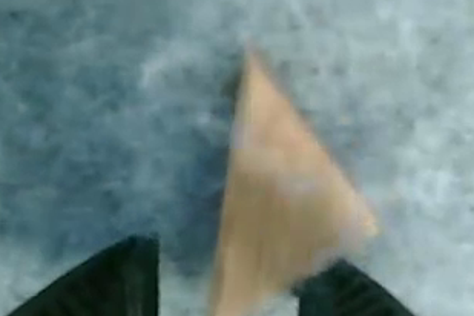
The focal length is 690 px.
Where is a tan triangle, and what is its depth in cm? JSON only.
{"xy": [283, 201], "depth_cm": 11.1}
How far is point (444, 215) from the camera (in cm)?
11.3
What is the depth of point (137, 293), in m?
0.110
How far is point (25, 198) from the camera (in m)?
0.114
